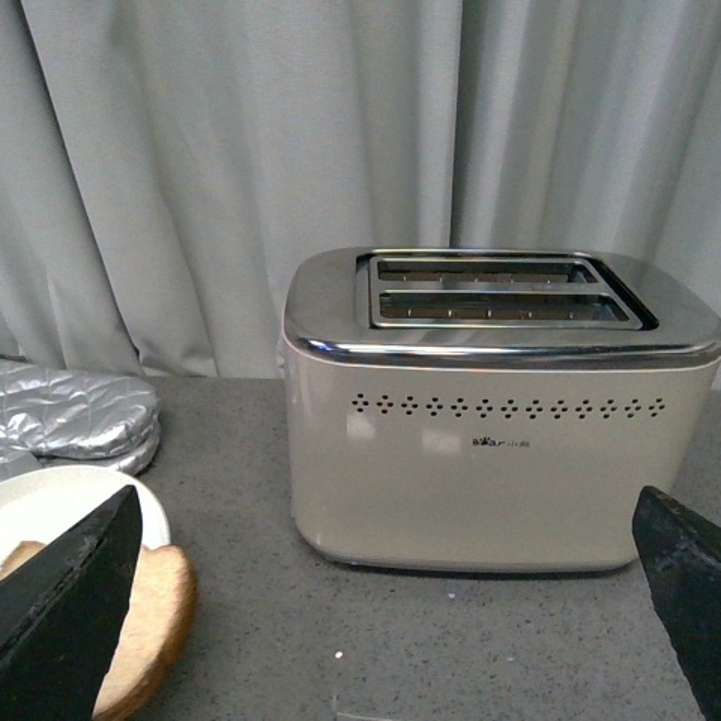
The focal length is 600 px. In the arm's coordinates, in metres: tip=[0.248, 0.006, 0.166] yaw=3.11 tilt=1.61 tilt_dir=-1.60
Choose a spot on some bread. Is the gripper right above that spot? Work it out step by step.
Bread: pixel (156, 622)
Going straight down, the gripper lands: below the picture
Gap right in the picture ~ -0.102 m
Gap up in the picture ~ 0.130 m
Picture right, in the arm's axes = (cos(yaw), sin(yaw)) = (cos(3.11), sin(3.11)) = (-1.000, 0.032)
Picture up, in the arm's axes = (-sin(yaw), cos(yaw)) = (-0.032, -1.000)
Move = gap right * picture right + gap up * picture up = -0.102 * (-1.000, 0.032) + 0.130 * (-0.032, -1.000) = (0.098, -0.133) m
New position = tip + move = (0.248, 0.006) + (0.098, -0.133) = (0.346, -0.127) m
Length of the move = sqrt(0.098**2 + (-0.133)**2) = 0.165 m
Lined up (within 0.02 m)? 0.165 >= 0.02, so no
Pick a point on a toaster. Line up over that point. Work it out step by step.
Toaster: pixel (487, 401)
Going straight down, the gripper lands: below the picture
Gap right in the picture ~ 0.073 m
Gap up in the picture ~ 0.196 m
Picture right, in the arm's axes = (cos(yaw), sin(yaw)) = (cos(3.11), sin(3.11)) = (-1.000, 0.032)
Picture up, in the arm's axes = (-sin(yaw), cos(yaw)) = (-0.032, -1.000)
Move = gap right * picture right + gap up * picture up = 0.073 * (-1.000, 0.032) + 0.196 * (-0.032, -1.000) = (-0.079, -0.194) m
New position = tip + move = (0.248, 0.006) + (-0.079, -0.194) = (0.169, -0.188) m
Length of the move = sqrt((-0.079)**2 + (-0.194)**2) = 0.209 m
Lined up already (within 0.02 m)? 0.209 >= 0.02, so no
